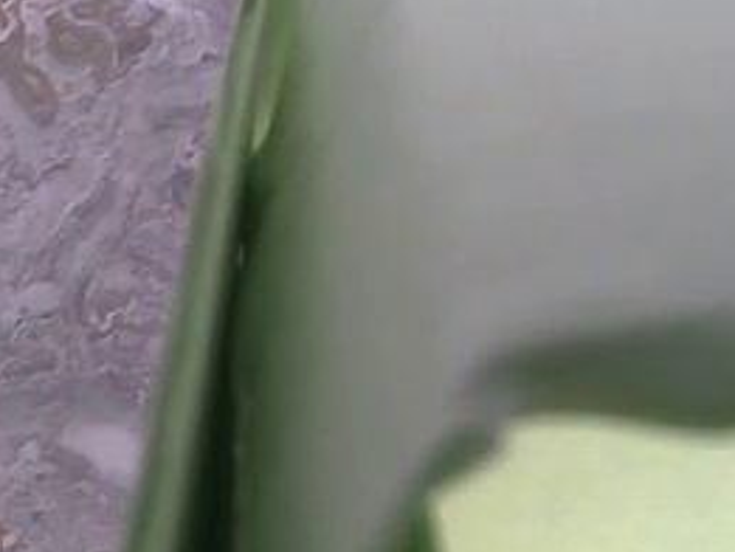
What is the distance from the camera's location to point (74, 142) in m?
0.26

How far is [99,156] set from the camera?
0.866 ft

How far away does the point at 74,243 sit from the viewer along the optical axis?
0.816 feet

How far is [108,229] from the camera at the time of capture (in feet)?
0.83

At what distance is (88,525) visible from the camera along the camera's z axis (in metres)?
0.21

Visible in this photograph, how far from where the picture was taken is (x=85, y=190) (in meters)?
0.26

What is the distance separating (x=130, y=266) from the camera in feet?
0.82

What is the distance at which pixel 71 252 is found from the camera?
0.811ft

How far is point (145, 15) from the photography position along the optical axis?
11.52 inches
